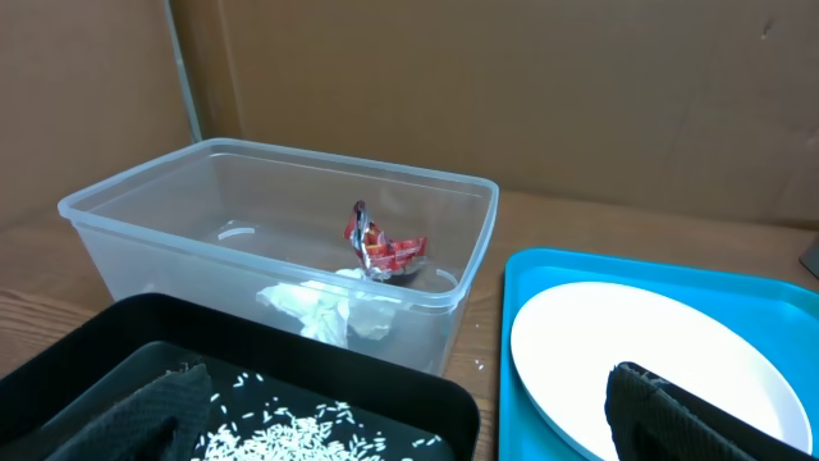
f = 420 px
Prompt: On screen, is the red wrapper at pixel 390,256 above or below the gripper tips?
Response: In the 2D image, the red wrapper at pixel 390,256 is above the gripper tips.

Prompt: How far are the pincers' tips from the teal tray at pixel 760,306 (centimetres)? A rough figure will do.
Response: 45 centimetres, roughly.

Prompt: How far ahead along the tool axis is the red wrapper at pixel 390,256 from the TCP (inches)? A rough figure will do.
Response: About 9 inches, forward only.

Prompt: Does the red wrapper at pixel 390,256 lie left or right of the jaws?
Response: From what I can see, left.

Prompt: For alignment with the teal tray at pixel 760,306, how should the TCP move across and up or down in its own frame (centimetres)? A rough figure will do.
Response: Move the gripper 33 centimetres right and 17 centimetres down.

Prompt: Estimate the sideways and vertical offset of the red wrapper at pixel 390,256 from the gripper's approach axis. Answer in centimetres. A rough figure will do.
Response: You'd move 2 centimetres left and 10 centimetres down.

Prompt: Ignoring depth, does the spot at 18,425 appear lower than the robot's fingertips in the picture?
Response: Yes.

